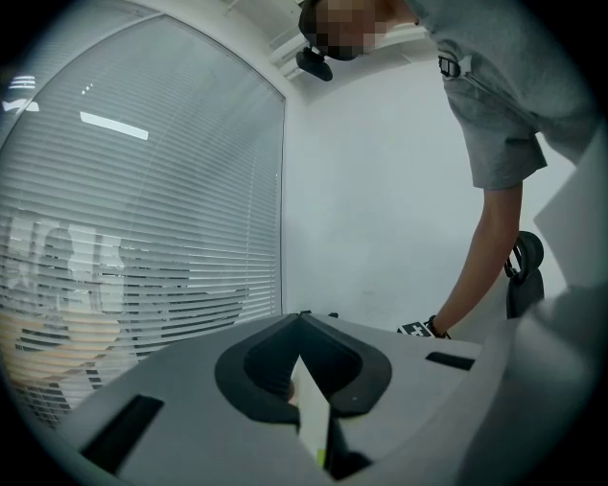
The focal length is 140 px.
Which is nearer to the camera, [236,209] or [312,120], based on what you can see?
[236,209]

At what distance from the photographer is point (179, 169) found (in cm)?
33.3

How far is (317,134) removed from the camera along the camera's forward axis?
0.780m

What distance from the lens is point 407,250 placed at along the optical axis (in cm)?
55.4

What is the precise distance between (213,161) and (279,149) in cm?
42.1

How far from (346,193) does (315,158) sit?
0.295 m

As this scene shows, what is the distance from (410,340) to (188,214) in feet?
1.683

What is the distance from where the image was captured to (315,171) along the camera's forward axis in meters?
0.769

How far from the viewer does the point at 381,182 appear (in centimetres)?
61.7

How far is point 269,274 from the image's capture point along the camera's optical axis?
629 millimetres

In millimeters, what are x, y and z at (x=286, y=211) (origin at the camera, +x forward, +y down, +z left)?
(716, -160, 89)

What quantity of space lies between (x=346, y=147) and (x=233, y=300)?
91.1 centimetres

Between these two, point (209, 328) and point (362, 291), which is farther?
point (362, 291)

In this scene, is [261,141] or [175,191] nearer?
[175,191]

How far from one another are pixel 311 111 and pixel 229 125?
66.7 centimetres

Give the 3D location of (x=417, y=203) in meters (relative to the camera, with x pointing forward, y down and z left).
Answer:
(0.538, -0.175, -0.507)

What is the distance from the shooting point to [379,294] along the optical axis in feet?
1.939

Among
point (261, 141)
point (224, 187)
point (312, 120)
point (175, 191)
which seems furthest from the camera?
point (312, 120)

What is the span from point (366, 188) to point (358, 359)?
0.731m

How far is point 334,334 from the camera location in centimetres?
7.5

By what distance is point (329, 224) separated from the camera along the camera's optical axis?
714mm

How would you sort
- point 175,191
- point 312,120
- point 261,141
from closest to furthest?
point 175,191
point 261,141
point 312,120

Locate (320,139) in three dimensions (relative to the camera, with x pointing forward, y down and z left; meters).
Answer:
(0.769, -0.632, -0.103)
